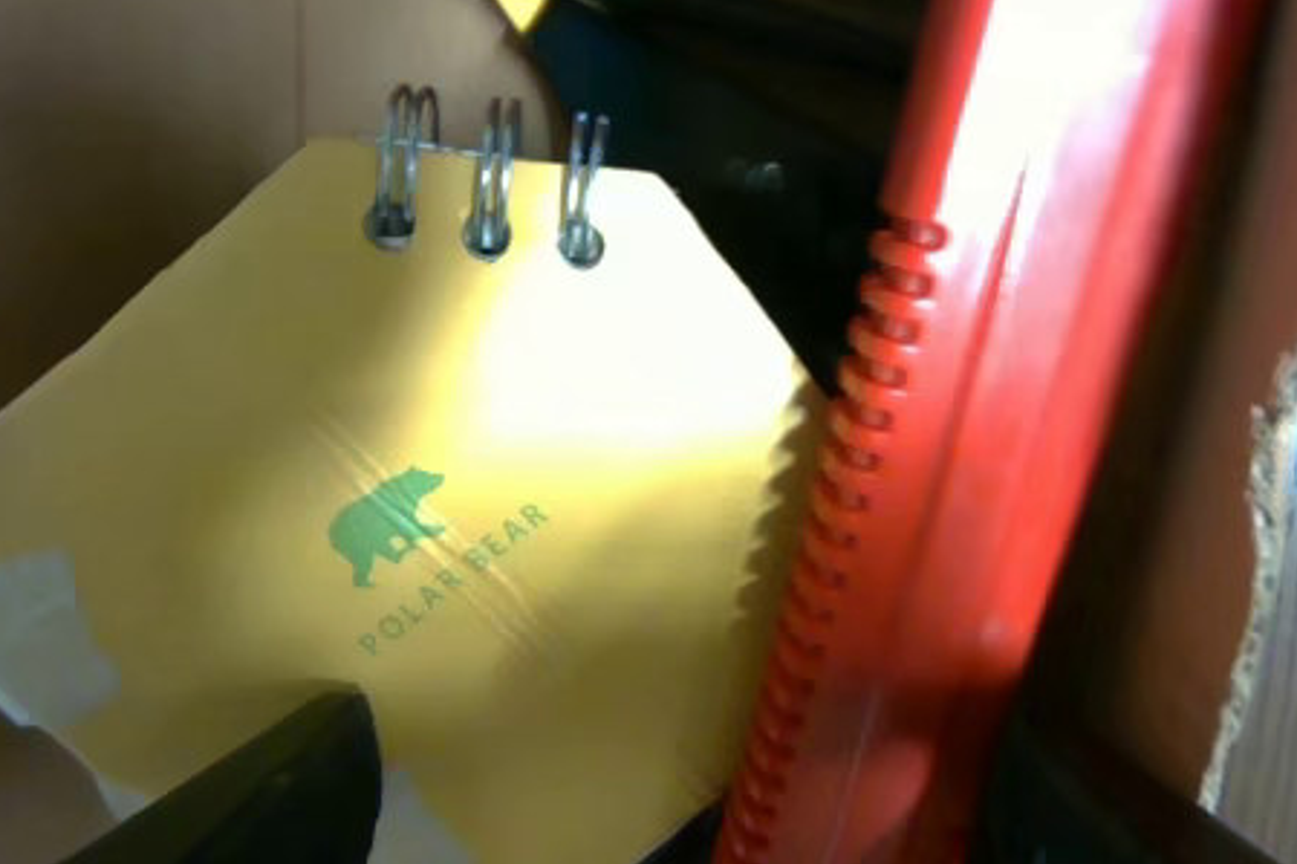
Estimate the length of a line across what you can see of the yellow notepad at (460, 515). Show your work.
True span ≈ 7.9 cm
Endpoints: (138, 790), (736, 280)
Span in pixels = sqrt((736 - 138)^2 + (790 - 280)^2) = 786 px
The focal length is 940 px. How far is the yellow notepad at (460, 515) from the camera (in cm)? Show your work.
Distance = focal length * true span / span in pixels = 940 * 7.9 / 786 = 9.4 cm
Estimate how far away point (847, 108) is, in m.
0.152
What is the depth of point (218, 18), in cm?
15.7
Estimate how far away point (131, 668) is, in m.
0.092
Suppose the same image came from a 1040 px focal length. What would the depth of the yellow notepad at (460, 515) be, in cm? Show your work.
Distance = focal length * true span / span in pixels = 1040 * 7.9 / 786 = 10.5 cm
